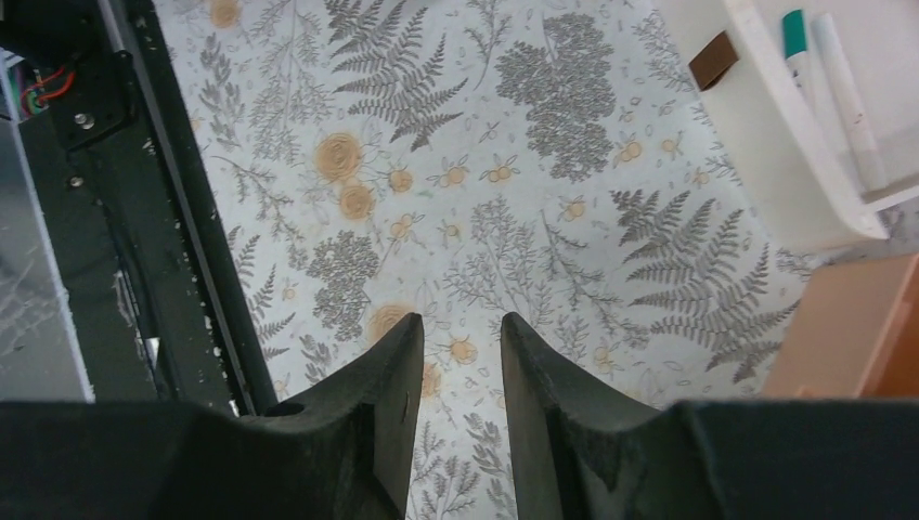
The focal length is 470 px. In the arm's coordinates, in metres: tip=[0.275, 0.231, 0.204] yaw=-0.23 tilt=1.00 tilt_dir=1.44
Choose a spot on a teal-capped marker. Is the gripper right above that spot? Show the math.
Teal-capped marker: at (792, 26)
Where the gripper would land: (508, 320)
Error right in the picture ≈ 0.198 m
Error up in the picture ≈ 0.195 m
Picture right, in the arm's axes = (cos(yaw), sin(yaw)) = (cos(-0.23), sin(-0.23)) = (0.974, -0.228)
Picture up, in the arm's axes = (-sin(yaw), cos(yaw)) = (0.228, 0.974)
Move = error right × picture right + error up × picture up = 0.198 × (0.974, -0.228) + 0.195 × (0.228, 0.974) = (0.237, 0.145) m
Target = tip + move = (0.275, 0.231) + (0.237, 0.145) = (0.512, 0.376) m
Length of the move = √(0.237² + 0.145²) = 0.278 m
Lined up (within 0.02 m)? 0.278 ≥ 0.02, so no
